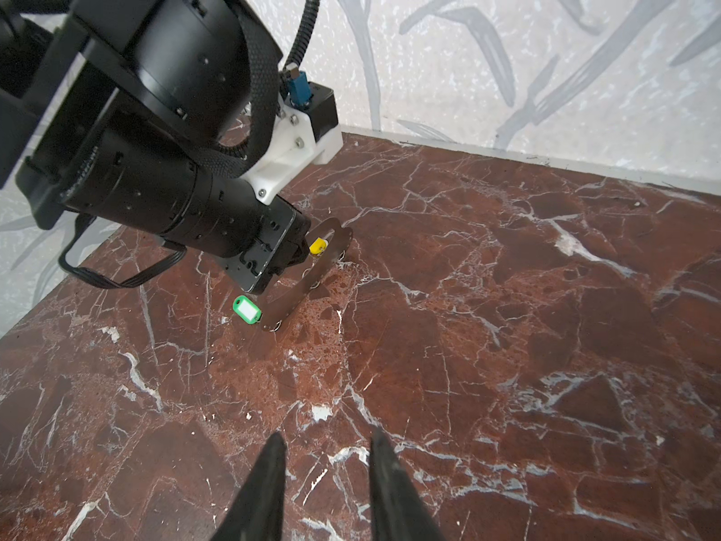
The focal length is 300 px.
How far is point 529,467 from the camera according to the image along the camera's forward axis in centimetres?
24.5

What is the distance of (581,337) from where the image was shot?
28.9cm

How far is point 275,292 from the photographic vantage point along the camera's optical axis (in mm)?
380

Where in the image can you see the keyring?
[312, 276]

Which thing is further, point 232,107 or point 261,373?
point 261,373

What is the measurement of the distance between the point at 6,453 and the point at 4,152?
1.538ft

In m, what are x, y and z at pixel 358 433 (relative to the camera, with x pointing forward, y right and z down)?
(0.276, -0.004, 0.138)

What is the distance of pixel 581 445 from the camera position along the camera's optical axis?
0.815 ft

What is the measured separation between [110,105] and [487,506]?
0.325 meters

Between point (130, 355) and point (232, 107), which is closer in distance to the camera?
point (232, 107)

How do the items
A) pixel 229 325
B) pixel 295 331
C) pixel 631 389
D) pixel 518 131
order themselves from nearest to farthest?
pixel 631 389 < pixel 295 331 < pixel 229 325 < pixel 518 131

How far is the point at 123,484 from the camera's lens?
0.937 feet

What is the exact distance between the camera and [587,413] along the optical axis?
25.8cm

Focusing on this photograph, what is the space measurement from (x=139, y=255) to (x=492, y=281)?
53.8cm

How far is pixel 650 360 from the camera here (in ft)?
0.891

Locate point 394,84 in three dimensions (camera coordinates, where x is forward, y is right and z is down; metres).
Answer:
(0.475, 0.047, -0.265)

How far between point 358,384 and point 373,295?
0.095 metres

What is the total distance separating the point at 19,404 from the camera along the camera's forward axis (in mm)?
366
